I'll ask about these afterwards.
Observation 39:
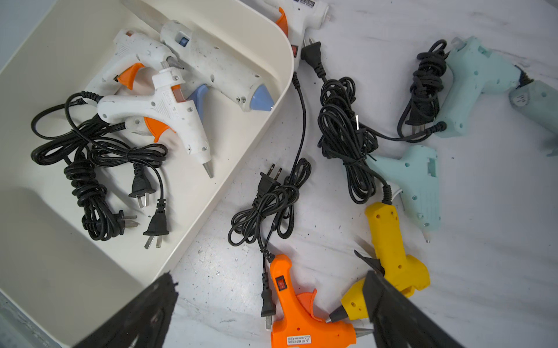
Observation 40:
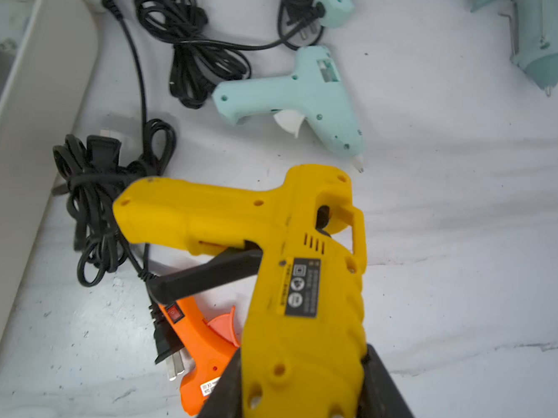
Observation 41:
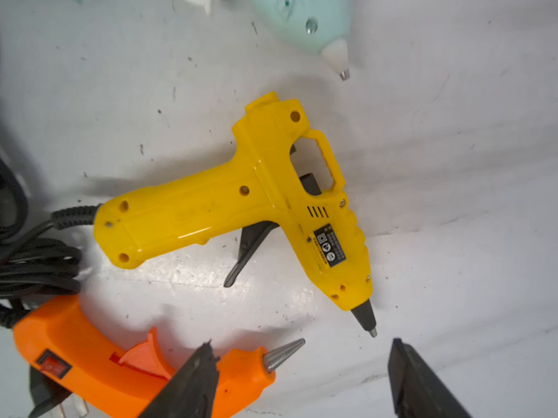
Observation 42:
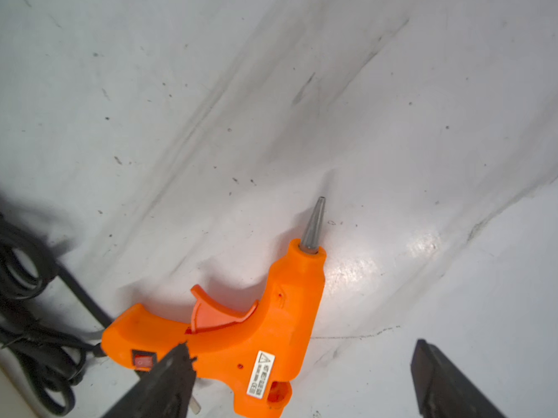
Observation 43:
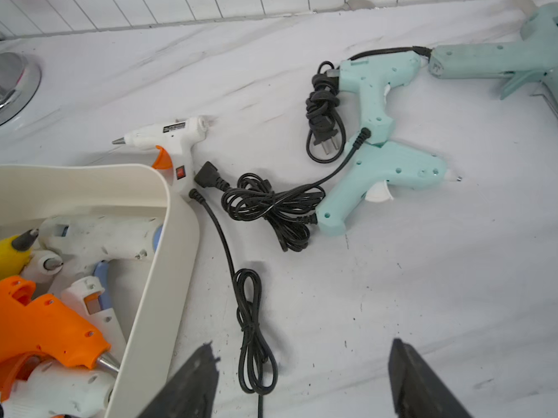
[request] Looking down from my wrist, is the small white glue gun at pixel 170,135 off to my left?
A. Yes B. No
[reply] A
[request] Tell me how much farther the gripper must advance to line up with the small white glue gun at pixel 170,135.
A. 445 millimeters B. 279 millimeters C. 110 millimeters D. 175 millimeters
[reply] B
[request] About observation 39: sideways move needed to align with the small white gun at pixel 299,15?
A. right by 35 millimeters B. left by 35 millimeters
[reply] A
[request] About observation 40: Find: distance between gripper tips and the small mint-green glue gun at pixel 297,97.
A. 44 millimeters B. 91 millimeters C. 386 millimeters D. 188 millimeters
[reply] D
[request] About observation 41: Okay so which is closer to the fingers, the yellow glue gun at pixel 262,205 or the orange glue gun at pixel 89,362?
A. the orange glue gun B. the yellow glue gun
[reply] B
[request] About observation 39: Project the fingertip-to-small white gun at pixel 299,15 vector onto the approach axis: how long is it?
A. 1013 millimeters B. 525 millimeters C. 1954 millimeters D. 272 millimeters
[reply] D
